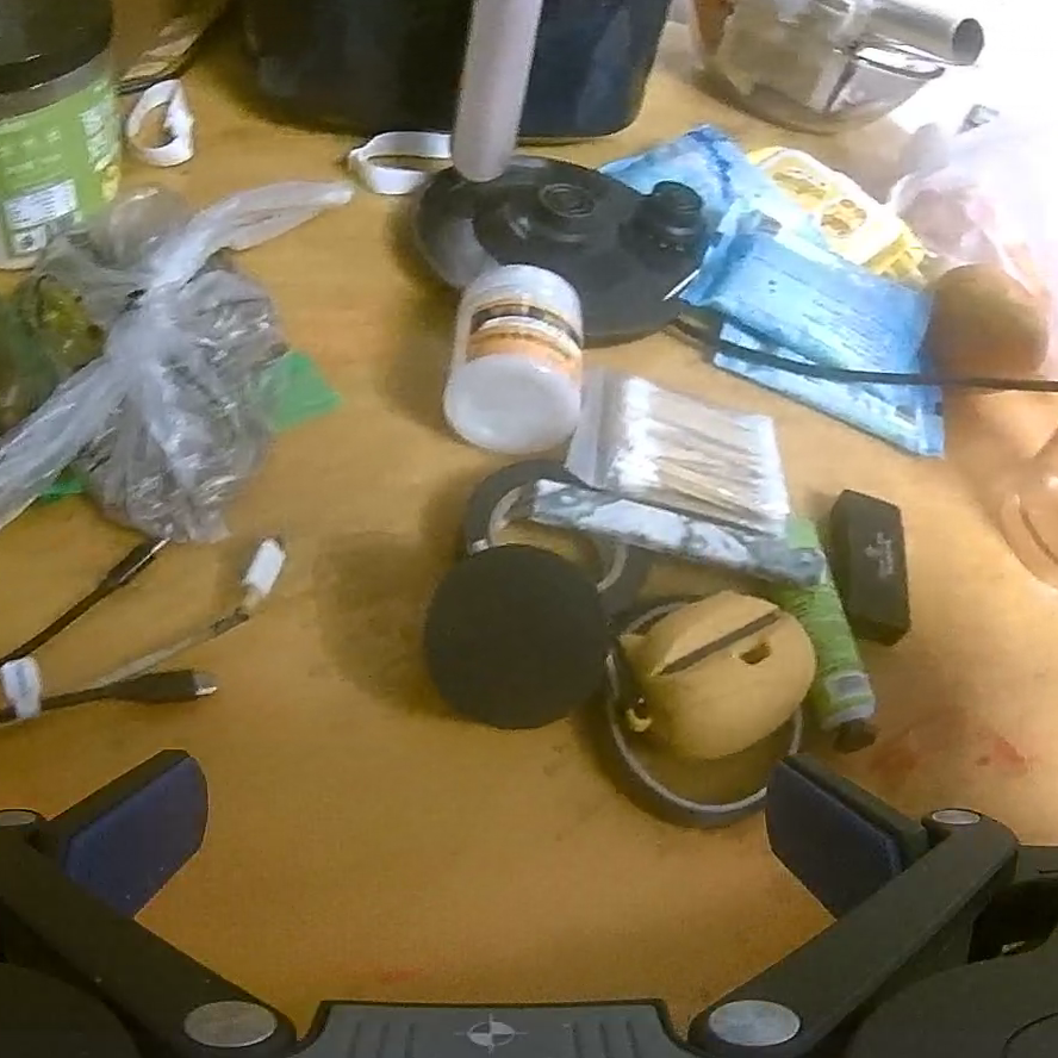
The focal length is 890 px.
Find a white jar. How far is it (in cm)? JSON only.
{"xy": [512, 396], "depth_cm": 31.6}
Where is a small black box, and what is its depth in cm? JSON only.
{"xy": [864, 530], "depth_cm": 34.1}
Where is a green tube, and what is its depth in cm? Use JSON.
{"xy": [844, 691], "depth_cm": 28.8}
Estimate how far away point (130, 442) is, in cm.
28.5
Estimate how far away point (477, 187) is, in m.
0.410
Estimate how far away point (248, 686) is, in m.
0.272
